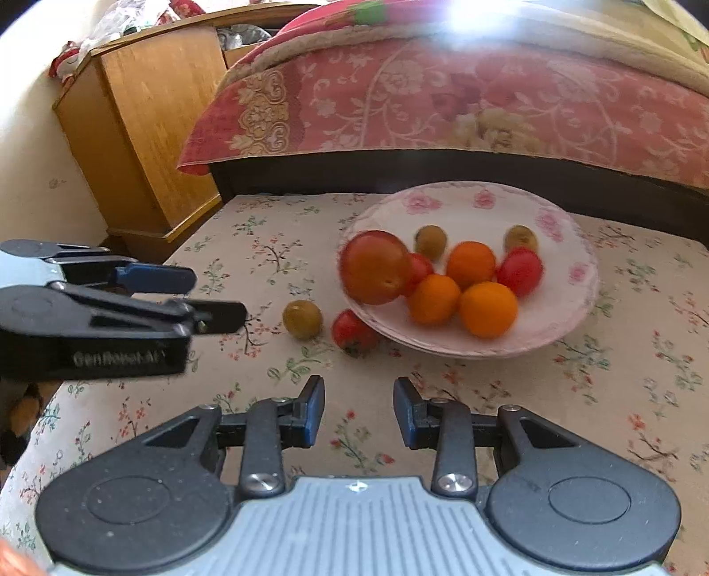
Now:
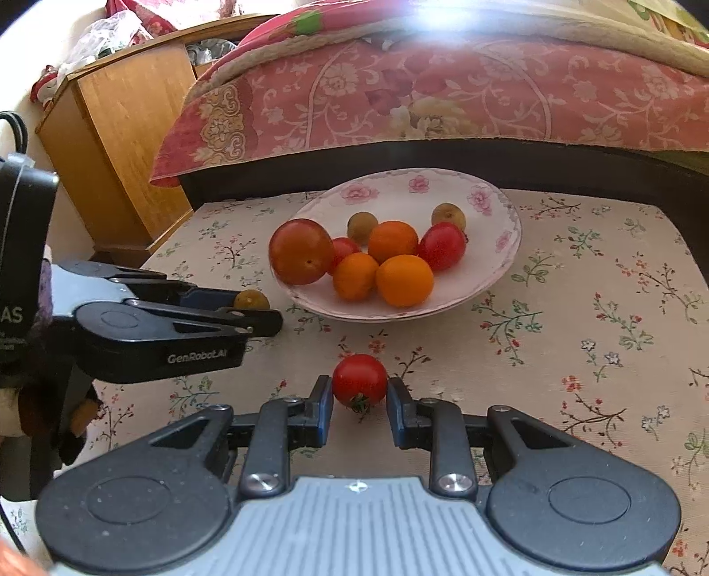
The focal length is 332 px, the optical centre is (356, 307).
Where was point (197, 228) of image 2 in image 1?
[230, 223]
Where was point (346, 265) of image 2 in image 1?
[427, 287]
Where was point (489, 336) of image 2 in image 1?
[564, 372]
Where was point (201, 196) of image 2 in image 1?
[231, 186]
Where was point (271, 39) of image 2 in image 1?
[327, 26]
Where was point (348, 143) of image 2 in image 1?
[407, 146]
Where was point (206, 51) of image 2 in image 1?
[237, 36]
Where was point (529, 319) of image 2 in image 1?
[599, 355]
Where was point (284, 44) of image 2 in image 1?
[342, 32]
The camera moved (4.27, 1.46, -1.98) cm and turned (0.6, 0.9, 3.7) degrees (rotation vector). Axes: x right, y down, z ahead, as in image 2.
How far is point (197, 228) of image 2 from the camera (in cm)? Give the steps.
In image 1: (230, 223)
Lens distortion: too large to triangulate
Depth ≈ 37.9 cm
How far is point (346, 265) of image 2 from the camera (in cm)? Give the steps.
In image 1: (427, 287)
Lens distortion: small
Without the rotation = (427, 287) rotated by (-0.6, -0.9, -3.7) degrees = (420, 286)
Disparity in x = 420 − 346 = 74 px
Pixels from centre = 420 − 356 = 64 px
Depth = (focal length × move right − pixels from centre × move ahead) ÷ disparity = (332 × 4.27 − 64 × (-1.98)) ÷ 74 = (1417.64 − (-126.72)) ÷ 74 = 1544.36 ÷ 74 = 20.9 cm
